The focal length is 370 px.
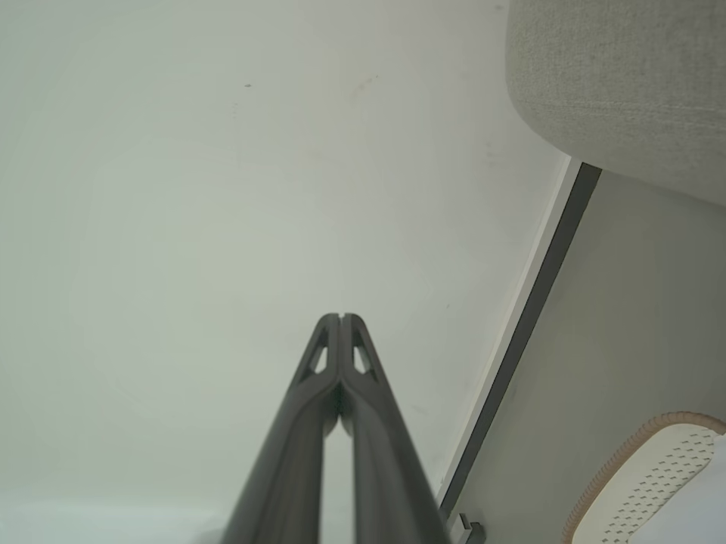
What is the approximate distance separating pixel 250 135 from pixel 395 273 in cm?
33.8

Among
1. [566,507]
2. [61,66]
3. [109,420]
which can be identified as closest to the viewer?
[61,66]

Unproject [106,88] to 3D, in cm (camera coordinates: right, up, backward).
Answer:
(-37.1, 26.7, -51.9)

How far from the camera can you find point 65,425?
2.423 ft

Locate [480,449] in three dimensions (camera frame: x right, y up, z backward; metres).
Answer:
(0.305, -0.461, -0.932)

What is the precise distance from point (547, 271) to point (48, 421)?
109.4 cm

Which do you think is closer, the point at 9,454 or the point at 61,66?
the point at 61,66

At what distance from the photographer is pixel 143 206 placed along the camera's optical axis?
59.1 centimetres

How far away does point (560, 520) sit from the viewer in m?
0.634

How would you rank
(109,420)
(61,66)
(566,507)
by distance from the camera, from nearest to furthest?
(61,66), (566,507), (109,420)

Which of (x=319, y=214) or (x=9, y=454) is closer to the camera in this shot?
(x=319, y=214)

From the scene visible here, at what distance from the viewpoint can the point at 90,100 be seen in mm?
522

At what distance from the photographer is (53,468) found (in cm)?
78.1

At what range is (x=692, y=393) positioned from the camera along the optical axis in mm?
466

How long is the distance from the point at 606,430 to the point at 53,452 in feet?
3.758

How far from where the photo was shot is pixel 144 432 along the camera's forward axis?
773 millimetres

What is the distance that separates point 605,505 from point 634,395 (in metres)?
0.217

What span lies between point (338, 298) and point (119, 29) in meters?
0.519

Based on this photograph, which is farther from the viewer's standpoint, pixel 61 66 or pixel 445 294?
pixel 445 294

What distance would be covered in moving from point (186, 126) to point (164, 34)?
119 millimetres

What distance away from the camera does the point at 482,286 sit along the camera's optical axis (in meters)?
0.725

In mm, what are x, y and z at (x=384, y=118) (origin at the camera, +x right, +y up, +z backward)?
(31, 238, -589)

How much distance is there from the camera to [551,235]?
2.263ft
